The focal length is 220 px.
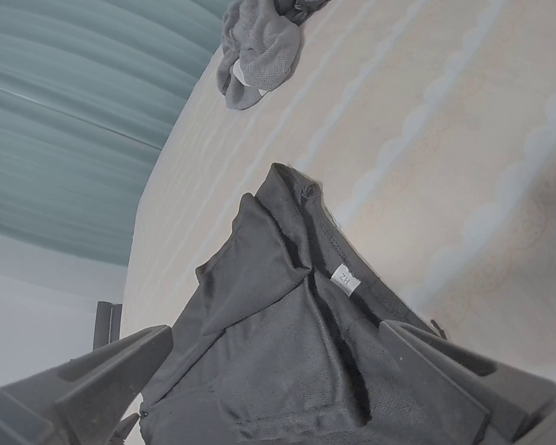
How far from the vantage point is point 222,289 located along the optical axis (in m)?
0.251

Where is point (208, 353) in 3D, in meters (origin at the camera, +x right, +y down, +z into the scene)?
(-0.086, 0.165, 0.253)

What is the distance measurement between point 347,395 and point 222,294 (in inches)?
6.89

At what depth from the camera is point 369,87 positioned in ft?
0.561

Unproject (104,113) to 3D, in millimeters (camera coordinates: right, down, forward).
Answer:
(-1186, -739, 1191)

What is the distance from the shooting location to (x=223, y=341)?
0.233m

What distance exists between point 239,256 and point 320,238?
103mm

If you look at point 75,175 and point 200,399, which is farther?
point 75,175

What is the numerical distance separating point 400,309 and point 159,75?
1653 millimetres

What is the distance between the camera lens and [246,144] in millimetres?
320

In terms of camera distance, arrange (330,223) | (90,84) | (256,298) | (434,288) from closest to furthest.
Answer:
(434,288) → (330,223) → (256,298) → (90,84)

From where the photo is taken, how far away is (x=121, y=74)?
41.95 inches

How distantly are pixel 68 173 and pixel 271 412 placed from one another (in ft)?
7.054

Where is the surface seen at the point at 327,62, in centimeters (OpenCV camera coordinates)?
(5.9, -18.4, 22.4)

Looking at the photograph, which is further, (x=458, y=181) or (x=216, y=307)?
(x=216, y=307)

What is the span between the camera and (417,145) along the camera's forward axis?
0.131 m

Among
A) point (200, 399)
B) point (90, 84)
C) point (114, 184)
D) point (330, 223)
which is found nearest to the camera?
point (330, 223)

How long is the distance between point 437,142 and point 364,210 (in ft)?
0.220

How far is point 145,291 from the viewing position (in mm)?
614

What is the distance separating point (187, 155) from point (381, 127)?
0.576 meters

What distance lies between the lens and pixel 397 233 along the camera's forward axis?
0.130 meters

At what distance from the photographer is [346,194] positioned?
0.550 ft

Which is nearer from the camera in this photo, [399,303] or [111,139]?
[399,303]
